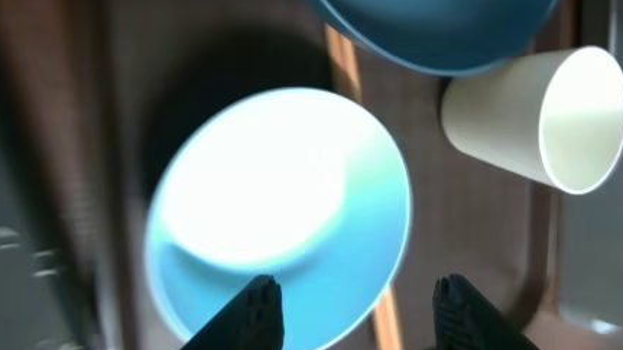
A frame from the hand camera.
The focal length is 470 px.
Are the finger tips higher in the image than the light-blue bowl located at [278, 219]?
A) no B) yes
A) no

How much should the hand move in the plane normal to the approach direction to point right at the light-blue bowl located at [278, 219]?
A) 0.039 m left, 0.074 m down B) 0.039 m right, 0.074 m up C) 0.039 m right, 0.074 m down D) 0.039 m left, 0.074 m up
A) 0.039 m left, 0.074 m down

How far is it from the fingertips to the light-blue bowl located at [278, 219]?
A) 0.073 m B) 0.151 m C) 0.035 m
B) 0.151 m

